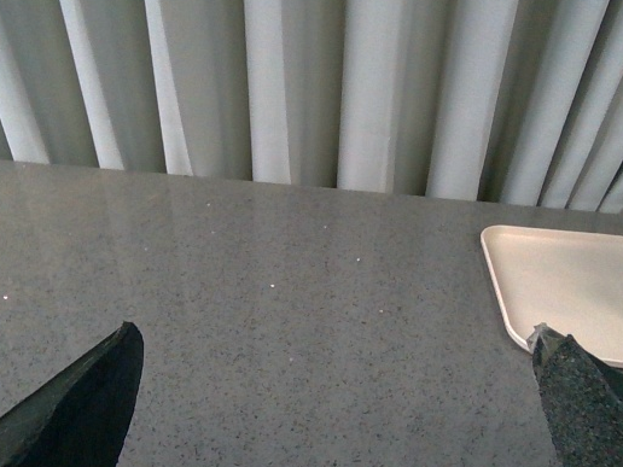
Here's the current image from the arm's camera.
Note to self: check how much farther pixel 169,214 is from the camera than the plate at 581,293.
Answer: The camera's distance to pixel 169,214 is greater than its distance to the plate at 581,293 by 4.8in.
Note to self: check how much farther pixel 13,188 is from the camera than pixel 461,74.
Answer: The camera's distance to pixel 13,188 is greater than its distance to pixel 461,74 by 3.8in.
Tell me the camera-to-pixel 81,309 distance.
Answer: Pixel 81,309 appears at a camera distance of 18.1in.
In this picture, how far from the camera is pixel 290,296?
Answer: Looking through the camera, pixel 290,296 is about 19.3in away.
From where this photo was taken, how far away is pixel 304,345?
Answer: In camera coordinates, pixel 304,345 has a depth of 16.9in.
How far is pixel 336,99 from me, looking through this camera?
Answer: The distance between the lens and pixel 336,99 is 26.5in.
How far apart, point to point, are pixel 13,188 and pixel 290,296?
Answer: The Euclidean distance from pixel 13,188 to pixel 290,296 measures 19.0in.
